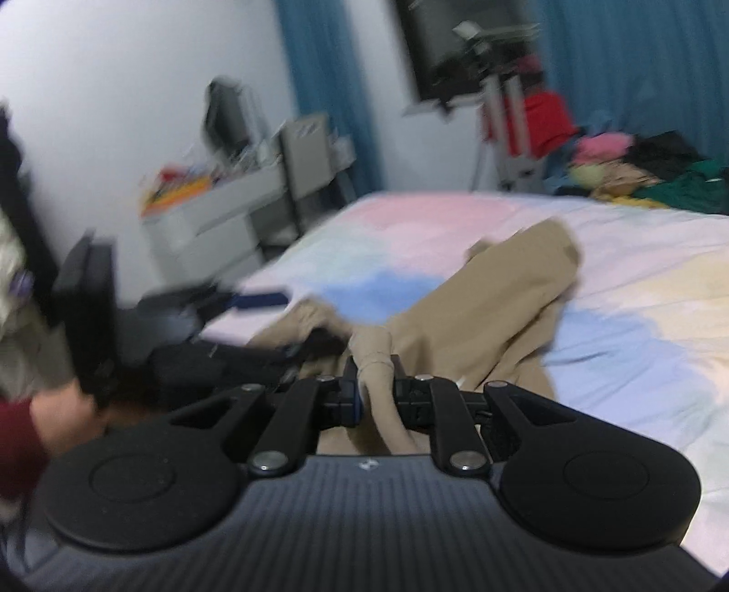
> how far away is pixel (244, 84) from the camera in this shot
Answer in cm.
~159 cm
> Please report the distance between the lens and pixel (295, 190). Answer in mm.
~1435 mm
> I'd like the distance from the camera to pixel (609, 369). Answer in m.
~0.23 m
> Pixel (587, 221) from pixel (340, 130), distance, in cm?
~172 cm
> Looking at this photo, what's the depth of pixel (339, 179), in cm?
~184 cm
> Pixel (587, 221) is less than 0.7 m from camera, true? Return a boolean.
true
